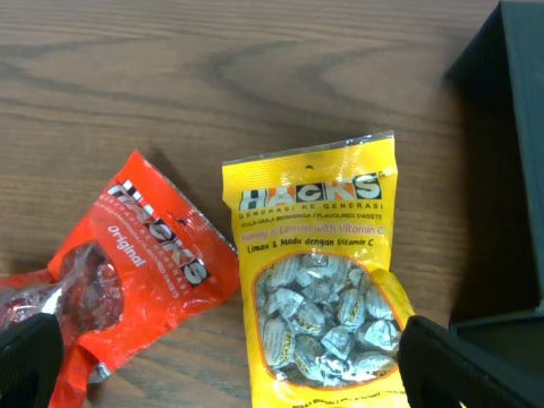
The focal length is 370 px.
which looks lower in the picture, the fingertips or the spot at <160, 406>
the spot at <160, 406>
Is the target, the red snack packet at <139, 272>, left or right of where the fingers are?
left
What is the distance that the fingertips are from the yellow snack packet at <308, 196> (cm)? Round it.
15
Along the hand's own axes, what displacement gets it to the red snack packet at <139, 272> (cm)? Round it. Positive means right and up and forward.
(-5, -6, 10)
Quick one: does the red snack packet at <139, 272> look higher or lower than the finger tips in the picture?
higher
